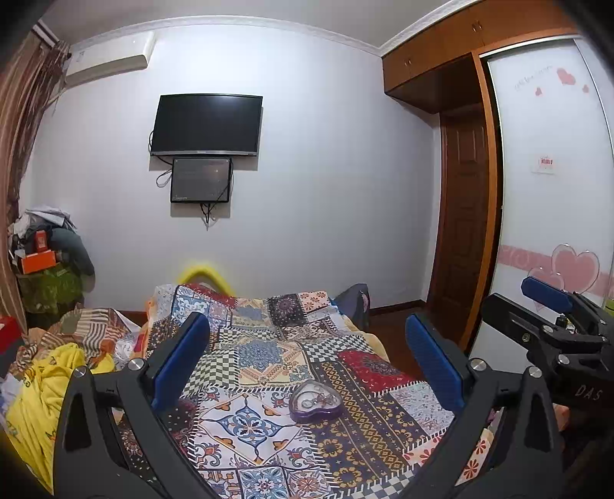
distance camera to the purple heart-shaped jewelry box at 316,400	38.8 centimetres.
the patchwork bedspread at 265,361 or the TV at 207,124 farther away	The TV.
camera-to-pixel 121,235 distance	126.2 centimetres.
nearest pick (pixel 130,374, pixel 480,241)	Pixel 130,374.
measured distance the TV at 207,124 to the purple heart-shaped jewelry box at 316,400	155.8 centimetres.
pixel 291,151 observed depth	156.9 centimetres.
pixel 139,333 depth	63.5 centimetres.
